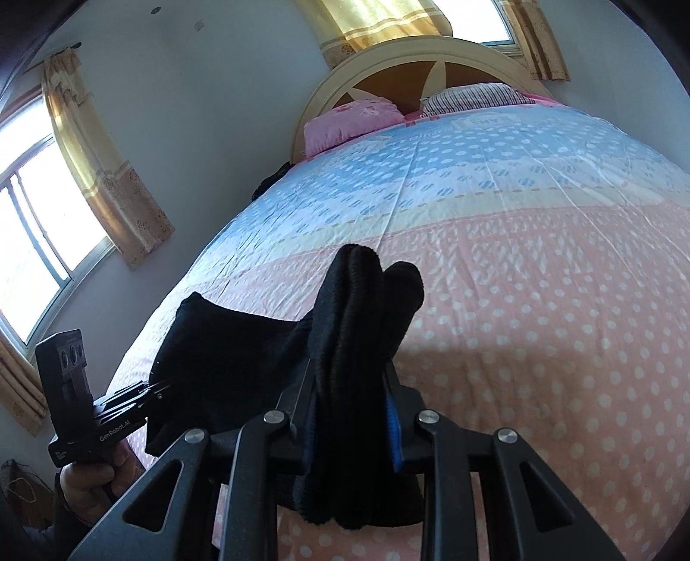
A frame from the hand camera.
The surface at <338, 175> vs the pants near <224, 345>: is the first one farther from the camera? yes
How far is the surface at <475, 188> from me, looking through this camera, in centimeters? approximately 38.2 cm
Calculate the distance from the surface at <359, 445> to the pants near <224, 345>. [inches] approximately 6.3 in
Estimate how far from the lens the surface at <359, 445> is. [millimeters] approximately 93 mm
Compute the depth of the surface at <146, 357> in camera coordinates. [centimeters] approximately 47.0 cm
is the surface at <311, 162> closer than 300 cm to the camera yes
